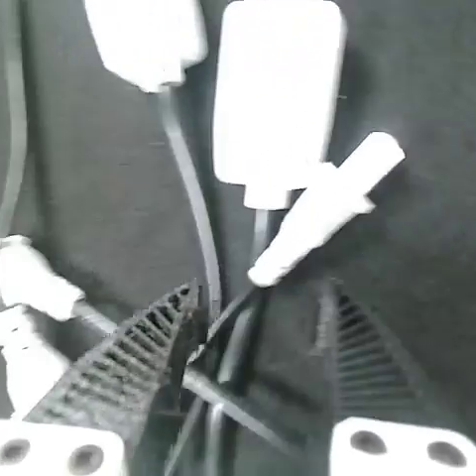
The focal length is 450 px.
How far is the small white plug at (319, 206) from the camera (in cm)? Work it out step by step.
Real span ≈ 4.7 cm
Edges: (267, 246), (399, 147)
Span in the image = √((399 − 267)² + (246 − 147)²) = 165 px
Distance = focal length × real span / span in the image = 450 × 4.7 / 165 = 12.8 cm
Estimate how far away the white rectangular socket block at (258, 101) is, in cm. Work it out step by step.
Real span ≈ 3.4 cm
Edges: (215, 98), (335, 107)
Span in the image = √((335 − 215)² + (107 − 98)²) = 120 px
Distance = focal length × real span / span in the image = 450 × 3.4 / 120 = 12.8 cm
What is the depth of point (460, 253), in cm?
13.0
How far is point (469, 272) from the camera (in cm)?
12.9
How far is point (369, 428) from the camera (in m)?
0.077
